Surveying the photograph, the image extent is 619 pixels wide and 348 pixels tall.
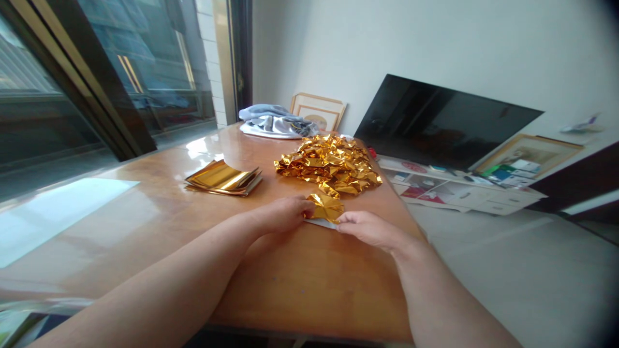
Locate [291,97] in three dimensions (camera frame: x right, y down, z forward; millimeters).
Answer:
(-181, -979, 1398)

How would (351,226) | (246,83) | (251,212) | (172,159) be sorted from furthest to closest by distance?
(246,83)
(172,159)
(351,226)
(251,212)

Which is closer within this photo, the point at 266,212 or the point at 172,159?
the point at 266,212

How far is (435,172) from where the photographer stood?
1500 mm

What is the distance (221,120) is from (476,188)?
2.627m

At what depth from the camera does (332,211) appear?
37.6cm

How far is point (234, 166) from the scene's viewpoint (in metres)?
1.729

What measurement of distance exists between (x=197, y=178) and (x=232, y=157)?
4.671 ft

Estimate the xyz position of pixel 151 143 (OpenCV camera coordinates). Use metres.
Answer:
(-0.672, -0.196, 0.650)

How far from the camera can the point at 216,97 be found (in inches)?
47.33

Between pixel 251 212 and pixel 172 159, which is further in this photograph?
pixel 172 159

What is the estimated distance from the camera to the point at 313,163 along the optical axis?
46.6 centimetres

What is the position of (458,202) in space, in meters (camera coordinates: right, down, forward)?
(1.668, 0.361, 1.745)

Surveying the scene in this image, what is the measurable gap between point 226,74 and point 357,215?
1.417 metres

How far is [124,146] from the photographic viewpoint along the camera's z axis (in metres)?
0.609

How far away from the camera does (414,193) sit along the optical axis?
1737 millimetres

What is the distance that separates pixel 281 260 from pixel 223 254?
0.365 ft

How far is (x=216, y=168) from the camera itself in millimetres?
405

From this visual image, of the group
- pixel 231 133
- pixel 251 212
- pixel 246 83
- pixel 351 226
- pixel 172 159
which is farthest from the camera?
pixel 231 133

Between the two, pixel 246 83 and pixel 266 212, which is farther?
pixel 246 83

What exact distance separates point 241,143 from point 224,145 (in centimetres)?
30.2

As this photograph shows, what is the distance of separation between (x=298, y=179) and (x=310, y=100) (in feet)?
4.164

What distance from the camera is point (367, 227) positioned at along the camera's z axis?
0.256 meters
